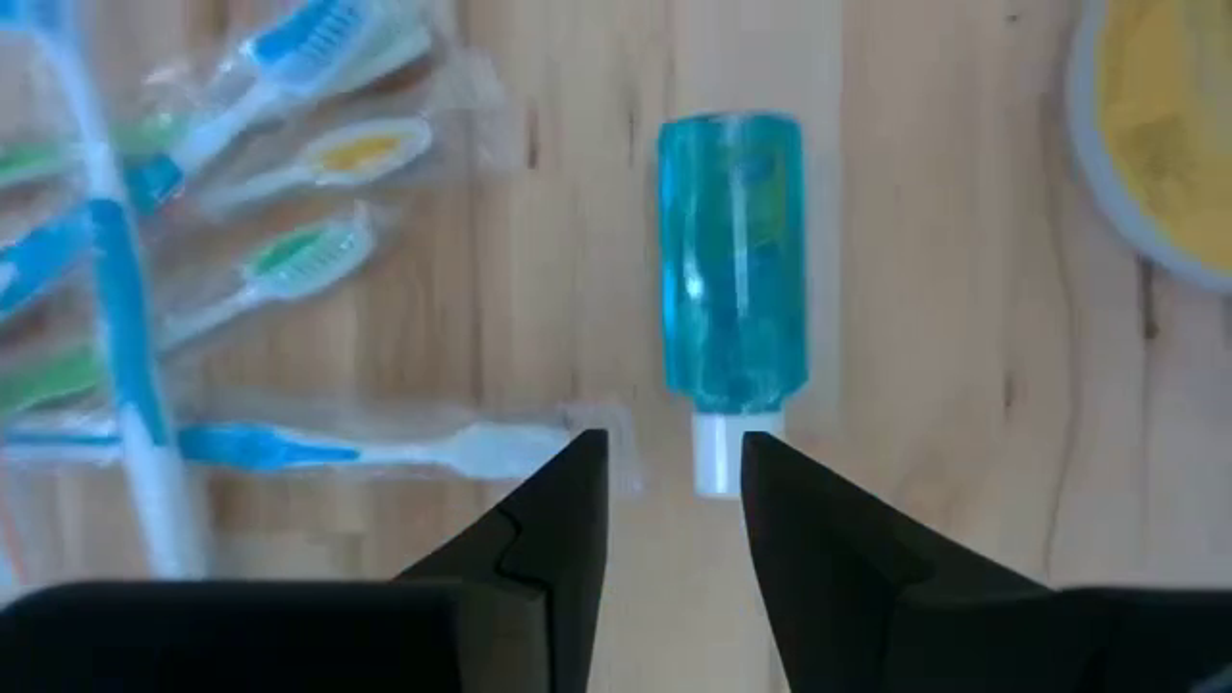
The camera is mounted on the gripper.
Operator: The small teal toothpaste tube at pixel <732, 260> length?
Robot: I'd say 90 millimetres.
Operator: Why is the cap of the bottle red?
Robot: The cap is white, not red.
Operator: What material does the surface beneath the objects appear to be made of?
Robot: The surface appears to be made of wood.
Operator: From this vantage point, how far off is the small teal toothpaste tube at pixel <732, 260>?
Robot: Roughly 144 millimetres from the viewpoint.
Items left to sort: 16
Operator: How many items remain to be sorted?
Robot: There are 16 items left to sort.
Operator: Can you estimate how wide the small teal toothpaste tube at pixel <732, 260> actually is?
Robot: Roughly 34 millimetres.
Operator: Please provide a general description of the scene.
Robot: A translucent blue-green bottle lies on a light surface with visible grain, in front of a pair of dark gripper fingers. Several toothbrushes, some in clear wrappers, are gathered on the left. Part of a rounded object with a yellow interior and a pale rim is visible at the upper right.
